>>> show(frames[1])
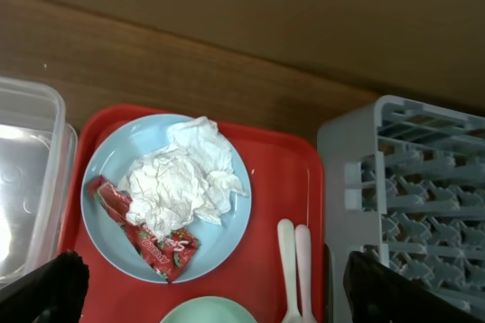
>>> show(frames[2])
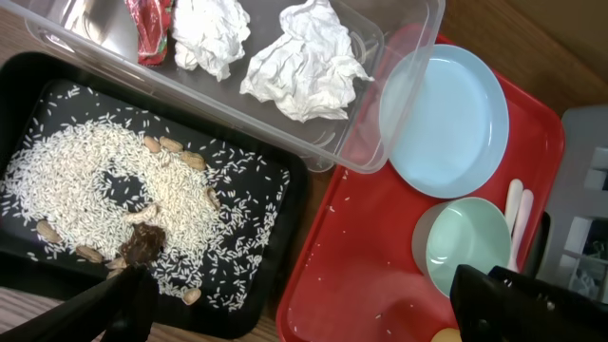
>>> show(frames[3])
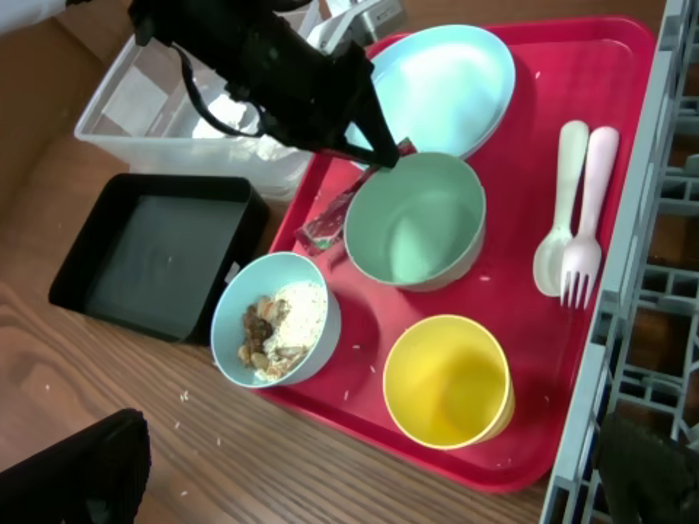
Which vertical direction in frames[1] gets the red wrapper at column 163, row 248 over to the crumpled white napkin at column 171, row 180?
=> up
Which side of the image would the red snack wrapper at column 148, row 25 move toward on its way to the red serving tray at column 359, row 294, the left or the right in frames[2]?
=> right
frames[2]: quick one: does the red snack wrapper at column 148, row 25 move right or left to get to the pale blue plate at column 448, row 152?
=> right
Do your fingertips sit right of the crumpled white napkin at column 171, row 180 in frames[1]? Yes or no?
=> yes
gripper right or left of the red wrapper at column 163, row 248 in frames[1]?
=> right
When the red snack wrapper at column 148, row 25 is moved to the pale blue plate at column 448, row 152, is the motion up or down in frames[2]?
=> down
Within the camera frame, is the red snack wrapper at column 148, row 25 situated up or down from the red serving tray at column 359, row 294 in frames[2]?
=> up
